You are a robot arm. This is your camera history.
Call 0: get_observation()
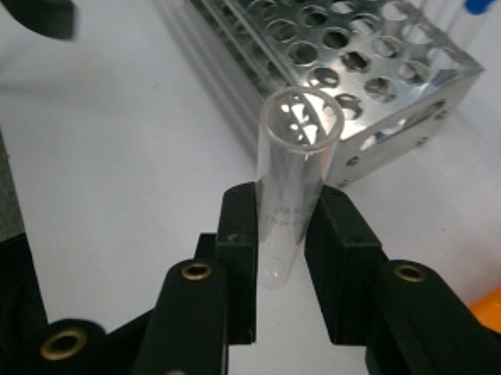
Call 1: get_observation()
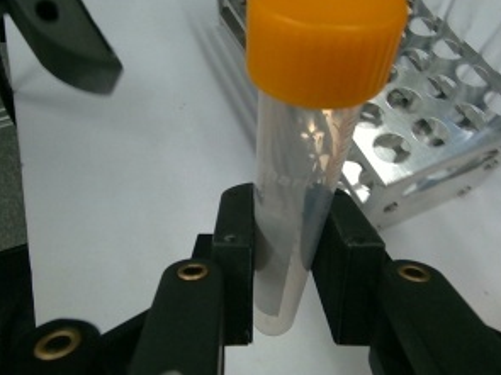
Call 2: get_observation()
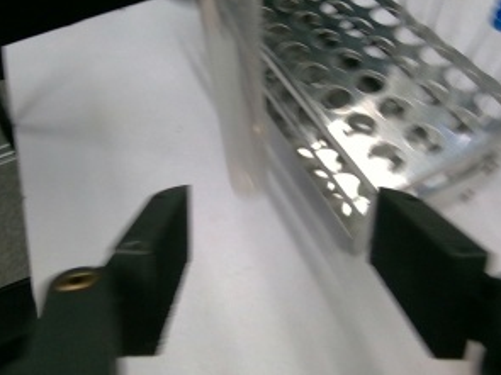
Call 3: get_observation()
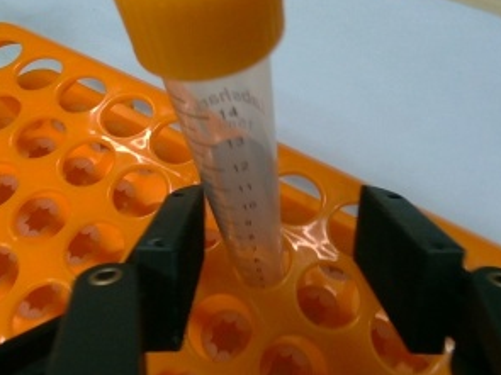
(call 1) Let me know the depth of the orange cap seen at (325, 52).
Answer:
Approximately 4.4 centimeters.
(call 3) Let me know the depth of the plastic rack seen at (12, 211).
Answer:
11.7 centimeters.
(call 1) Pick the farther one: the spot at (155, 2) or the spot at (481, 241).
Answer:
My answer is the spot at (155, 2).
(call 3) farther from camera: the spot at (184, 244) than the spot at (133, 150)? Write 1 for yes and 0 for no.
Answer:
0
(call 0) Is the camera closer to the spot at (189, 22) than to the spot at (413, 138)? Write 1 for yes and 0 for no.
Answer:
0
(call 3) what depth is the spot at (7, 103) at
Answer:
The camera is 13.9 centimeters from the spot at (7, 103).
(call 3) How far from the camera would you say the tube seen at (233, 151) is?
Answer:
5.4 centimeters from the camera.
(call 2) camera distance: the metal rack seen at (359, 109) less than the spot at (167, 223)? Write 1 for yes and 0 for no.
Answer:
0
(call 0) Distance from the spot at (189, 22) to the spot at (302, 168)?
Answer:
I'd say 31.7 centimeters.
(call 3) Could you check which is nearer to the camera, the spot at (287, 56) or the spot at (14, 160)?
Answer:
The spot at (14, 160) is nearer.
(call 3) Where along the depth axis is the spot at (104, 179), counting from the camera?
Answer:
I'd estimate 12.2 centimeters.
